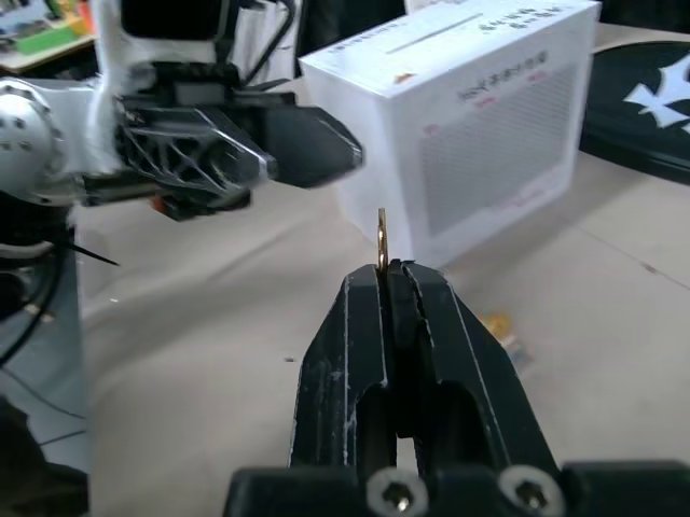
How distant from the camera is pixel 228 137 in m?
0.128

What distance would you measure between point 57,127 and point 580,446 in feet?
1.046

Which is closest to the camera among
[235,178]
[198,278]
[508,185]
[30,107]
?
[235,178]

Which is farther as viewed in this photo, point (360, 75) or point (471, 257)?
point (471, 257)

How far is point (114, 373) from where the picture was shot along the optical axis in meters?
0.319

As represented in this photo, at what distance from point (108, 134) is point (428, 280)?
15.2cm

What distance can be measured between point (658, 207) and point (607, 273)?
0.287 ft

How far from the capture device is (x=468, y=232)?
29.7 cm

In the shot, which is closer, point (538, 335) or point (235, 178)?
point (235, 178)

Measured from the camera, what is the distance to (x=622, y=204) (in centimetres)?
33.8

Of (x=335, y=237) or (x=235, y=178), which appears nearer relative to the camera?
(x=235, y=178)

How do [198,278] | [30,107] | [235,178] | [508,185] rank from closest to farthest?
[235,178]
[30,107]
[508,185]
[198,278]

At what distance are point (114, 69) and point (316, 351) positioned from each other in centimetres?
15.7

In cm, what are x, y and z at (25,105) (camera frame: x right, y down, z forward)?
(-16.4, -7.9, 21.8)

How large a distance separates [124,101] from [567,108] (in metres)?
0.266

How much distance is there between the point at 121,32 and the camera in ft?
0.521

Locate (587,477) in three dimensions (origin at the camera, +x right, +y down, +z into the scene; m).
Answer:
(0.029, 0.026, 0.048)

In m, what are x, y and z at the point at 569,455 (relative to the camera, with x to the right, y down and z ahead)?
(0.117, 0.101, 0.211)

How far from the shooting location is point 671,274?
0.917ft

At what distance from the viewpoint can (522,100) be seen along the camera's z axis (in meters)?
0.260

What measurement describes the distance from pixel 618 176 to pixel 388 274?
367 mm

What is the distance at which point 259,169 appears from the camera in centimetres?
11.9

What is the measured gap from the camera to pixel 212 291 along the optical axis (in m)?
0.360
